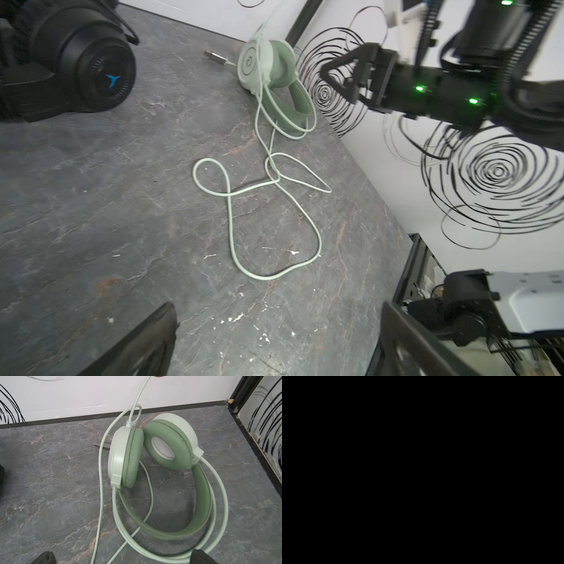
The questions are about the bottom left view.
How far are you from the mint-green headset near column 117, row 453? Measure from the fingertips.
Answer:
Close to 0.149 m.
